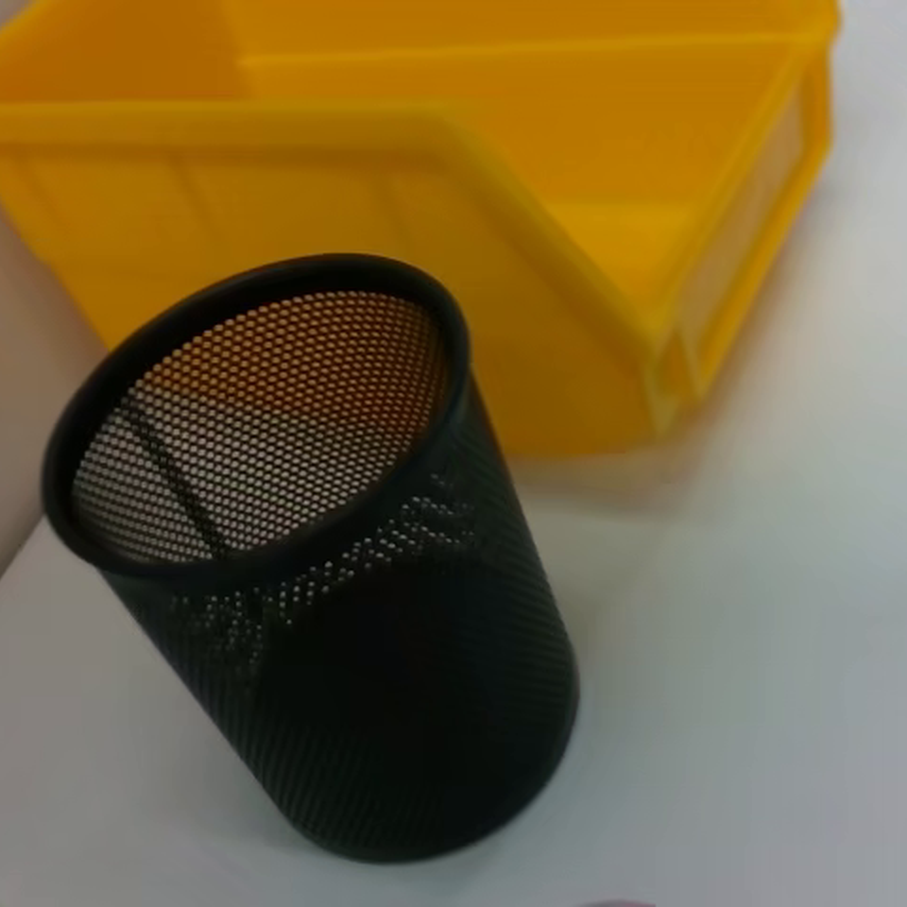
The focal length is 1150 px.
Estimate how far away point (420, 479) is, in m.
0.186
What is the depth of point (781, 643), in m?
0.259
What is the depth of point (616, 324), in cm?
25.1
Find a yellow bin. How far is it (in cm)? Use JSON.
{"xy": [596, 165], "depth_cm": 37.9}
